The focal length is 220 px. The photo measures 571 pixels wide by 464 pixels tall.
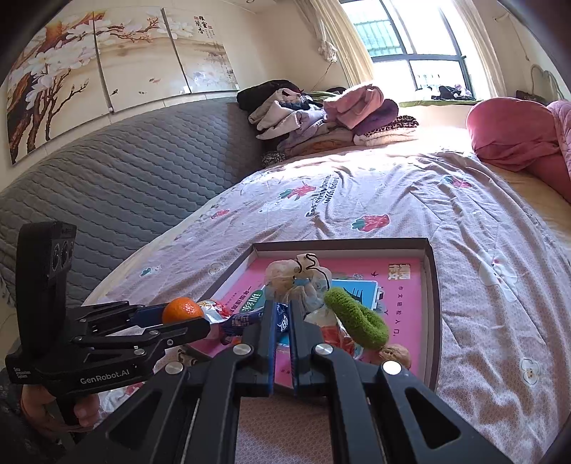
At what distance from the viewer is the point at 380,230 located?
0.36 m

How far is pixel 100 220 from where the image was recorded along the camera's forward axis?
1.927 ft

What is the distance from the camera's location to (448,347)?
15.1 centimetres

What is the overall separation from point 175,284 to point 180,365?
0.38m

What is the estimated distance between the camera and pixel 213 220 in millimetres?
666

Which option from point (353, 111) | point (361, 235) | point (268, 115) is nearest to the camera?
point (361, 235)

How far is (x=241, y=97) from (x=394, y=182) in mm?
1311

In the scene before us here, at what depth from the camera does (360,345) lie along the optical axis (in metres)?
0.16

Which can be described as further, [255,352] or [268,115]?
[268,115]

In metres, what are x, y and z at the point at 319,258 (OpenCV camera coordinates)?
(0.058, 0.014, 0.346)

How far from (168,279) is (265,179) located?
1.944 feet

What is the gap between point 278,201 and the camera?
61.8 cm

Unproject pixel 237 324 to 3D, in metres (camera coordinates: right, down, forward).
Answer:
(-0.054, 0.087, 0.243)

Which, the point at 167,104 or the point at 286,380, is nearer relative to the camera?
the point at 286,380

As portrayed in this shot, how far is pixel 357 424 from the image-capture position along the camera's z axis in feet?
0.14

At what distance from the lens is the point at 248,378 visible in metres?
0.07

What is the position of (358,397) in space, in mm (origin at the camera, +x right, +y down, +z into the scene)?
(23, 45, 53)

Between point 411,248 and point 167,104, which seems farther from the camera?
point 167,104

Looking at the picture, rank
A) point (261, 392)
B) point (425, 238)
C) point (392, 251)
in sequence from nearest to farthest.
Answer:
point (261, 392) < point (425, 238) < point (392, 251)

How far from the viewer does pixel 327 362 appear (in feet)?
0.24

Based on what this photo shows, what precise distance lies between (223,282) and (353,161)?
63.0cm

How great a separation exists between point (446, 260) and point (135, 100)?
1.47 meters

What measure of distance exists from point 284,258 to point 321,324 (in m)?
0.21
